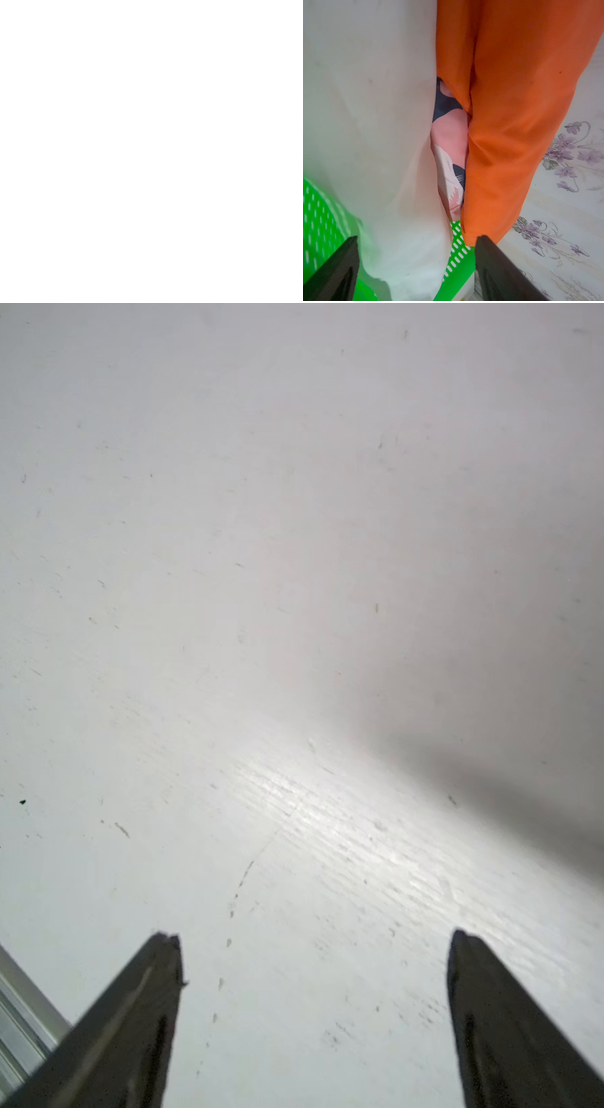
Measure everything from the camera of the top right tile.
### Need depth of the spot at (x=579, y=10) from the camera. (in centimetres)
~10.4 centimetres

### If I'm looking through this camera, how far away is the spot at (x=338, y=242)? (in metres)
~0.112 metres

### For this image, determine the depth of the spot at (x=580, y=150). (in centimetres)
~24.9 centimetres

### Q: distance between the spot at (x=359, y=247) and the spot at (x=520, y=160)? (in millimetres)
~143 millimetres

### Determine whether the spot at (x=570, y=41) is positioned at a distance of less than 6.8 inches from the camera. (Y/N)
Y

